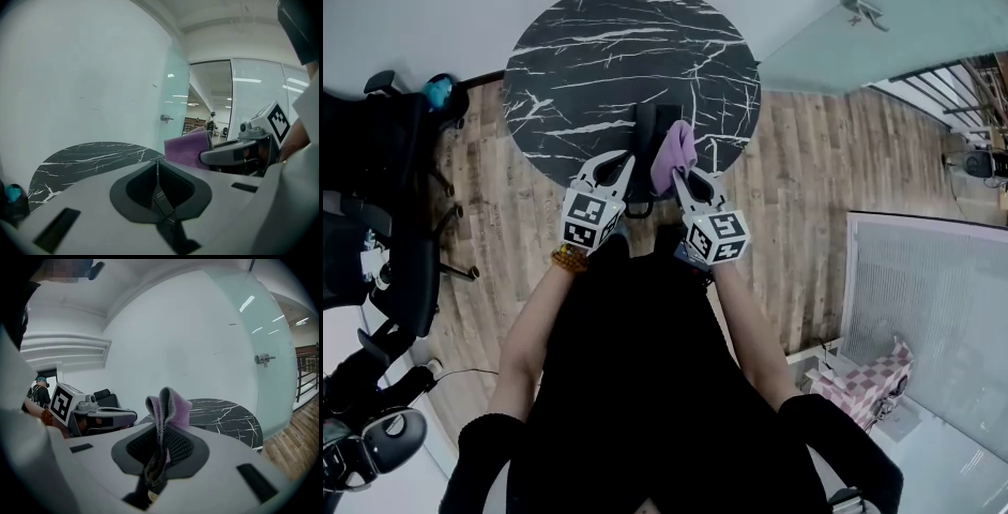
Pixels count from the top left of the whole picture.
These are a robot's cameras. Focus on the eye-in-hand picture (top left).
- Of the handle at (167,117) and the table at (87,159), which sits deeper in the scene?
- The more distant is the handle.
- point (113,173) further from lens than point (223,154)
Reply YES or NO.
- NO.
- dist the table at (87,159) to the handle at (167,117)? Report lengths in cm.
- Somewhere around 90.3 cm.
- Is point (97,154) at less than 98 cm from the camera? Reply YES or NO.
- YES.
- Point (132,179) and point (200,87): which of them is farther from the lens?
- The farther one is point (200,87).
- What is the Euclidean distance between point (113,173) and point (200,87)? Report lengths in cm.
- Estimated: 378.6 cm.
